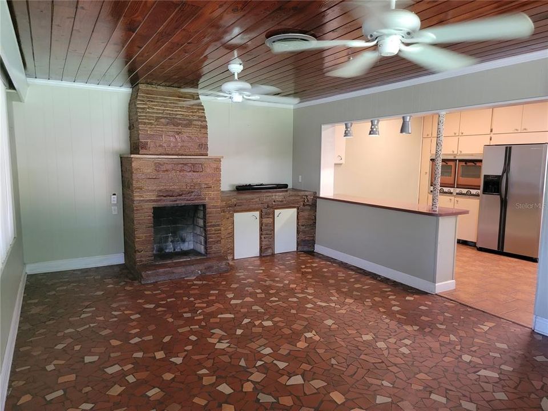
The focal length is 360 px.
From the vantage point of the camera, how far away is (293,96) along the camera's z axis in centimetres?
521

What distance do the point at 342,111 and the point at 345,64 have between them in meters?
1.64

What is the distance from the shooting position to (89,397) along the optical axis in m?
2.18

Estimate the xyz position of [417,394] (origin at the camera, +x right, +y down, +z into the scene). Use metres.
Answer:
(0.90, 1.18, 2.22)

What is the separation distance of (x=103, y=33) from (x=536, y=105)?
5.56m

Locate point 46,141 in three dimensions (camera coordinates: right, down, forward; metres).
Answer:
(-2.76, -0.77, 4.31)

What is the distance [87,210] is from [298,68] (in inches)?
127

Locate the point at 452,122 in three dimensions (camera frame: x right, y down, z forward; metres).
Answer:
(3.07, -1.43, 6.12)

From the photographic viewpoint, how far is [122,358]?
261cm

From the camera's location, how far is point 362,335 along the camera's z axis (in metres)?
2.97

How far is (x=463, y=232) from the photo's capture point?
20.0ft

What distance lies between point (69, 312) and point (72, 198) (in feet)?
5.58

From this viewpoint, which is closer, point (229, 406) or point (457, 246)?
point (229, 406)

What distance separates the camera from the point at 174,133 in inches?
175

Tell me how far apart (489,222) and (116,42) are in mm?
5628

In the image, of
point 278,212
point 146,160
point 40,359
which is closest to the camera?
point 40,359

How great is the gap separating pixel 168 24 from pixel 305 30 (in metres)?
0.95

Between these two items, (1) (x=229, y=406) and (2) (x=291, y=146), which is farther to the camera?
(2) (x=291, y=146)

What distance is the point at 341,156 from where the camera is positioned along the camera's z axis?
587cm

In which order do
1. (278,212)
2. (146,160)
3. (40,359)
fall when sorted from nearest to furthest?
(40,359) < (146,160) < (278,212)

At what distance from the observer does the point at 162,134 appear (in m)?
4.38

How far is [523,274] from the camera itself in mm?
4621

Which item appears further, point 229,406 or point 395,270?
point 395,270
